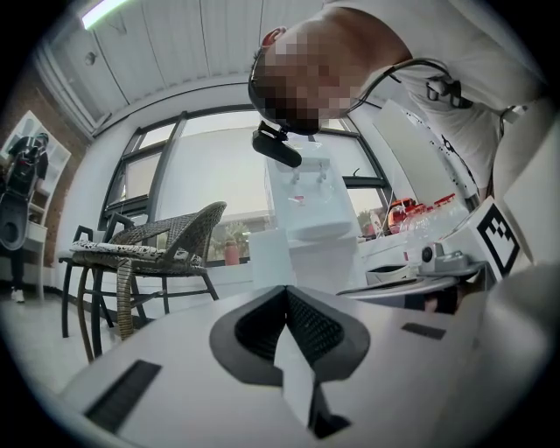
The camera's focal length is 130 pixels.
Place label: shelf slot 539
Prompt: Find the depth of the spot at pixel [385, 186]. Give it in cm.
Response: Approximately 139.7 cm.

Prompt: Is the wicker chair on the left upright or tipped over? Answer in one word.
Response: Upright

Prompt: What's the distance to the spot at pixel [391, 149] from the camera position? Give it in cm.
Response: Approximately 121.6 cm.

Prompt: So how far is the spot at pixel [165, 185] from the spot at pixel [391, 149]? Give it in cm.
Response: Approximately 258.2 cm.

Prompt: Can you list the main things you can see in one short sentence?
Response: I can see a person leaning in with a head-mounted device, a wicker chair, large windows, a white dispenser-like machine, a black-and-white square marker and my gripper.

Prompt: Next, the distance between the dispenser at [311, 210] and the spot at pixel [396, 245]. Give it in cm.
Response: Approximately 86.5 cm.

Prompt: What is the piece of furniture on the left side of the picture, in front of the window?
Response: A woven wicker chair

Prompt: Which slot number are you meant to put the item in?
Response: The item should go in shelf slot 539.

